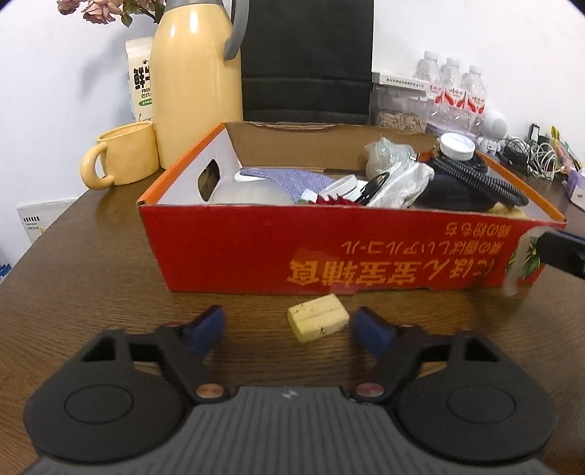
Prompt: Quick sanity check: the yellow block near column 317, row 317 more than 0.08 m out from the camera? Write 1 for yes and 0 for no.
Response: 1

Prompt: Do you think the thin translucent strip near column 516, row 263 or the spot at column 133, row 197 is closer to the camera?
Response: thin translucent strip near column 516, row 263

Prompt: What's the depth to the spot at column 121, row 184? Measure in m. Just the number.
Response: 0.346

